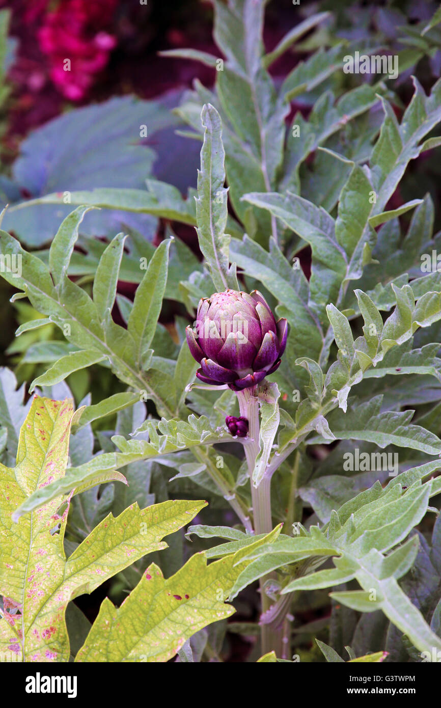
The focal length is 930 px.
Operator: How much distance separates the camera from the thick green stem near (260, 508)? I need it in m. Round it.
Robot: ~0.79 meters
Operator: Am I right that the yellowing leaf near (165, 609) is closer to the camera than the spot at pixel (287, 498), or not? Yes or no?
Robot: yes
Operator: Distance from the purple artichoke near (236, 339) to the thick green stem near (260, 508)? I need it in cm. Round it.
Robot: ~16 centimeters
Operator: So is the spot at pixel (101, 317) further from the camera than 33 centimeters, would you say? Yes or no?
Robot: yes
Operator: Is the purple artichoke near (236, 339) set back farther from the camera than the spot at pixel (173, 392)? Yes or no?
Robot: no
